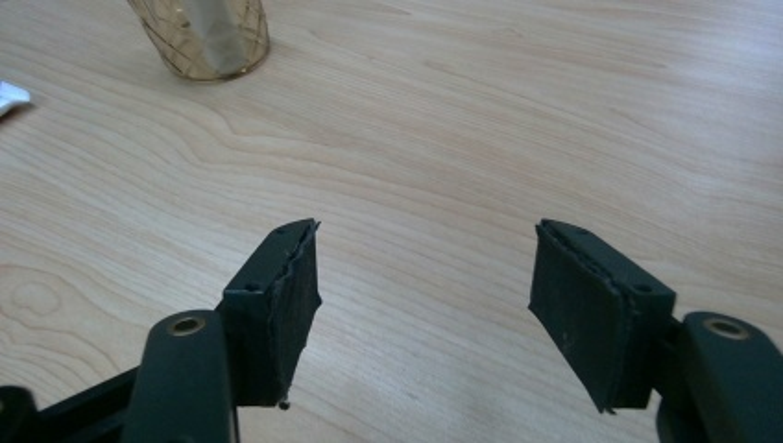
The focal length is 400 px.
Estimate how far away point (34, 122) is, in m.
0.239
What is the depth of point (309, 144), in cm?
22.1
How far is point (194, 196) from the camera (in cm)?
20.2
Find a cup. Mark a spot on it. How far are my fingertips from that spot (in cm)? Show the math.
Where the fingertips would meet: pixel (422, 244), depth ≈ 11.2 cm
Cup: pixel (207, 34), depth ≈ 23.4 cm
Ahead = object depth - fingertip depth = 23.4 - 11.2 = 12.2 cm
Right of the fingertips ≈ -11.6 cm
Down from the fingertips ≈ -11.6 cm
Straight-line distance = √(ahead² + right² + down²) = √(12.2² + (-11.6)² + (-11.6)²) = 20.4 cm
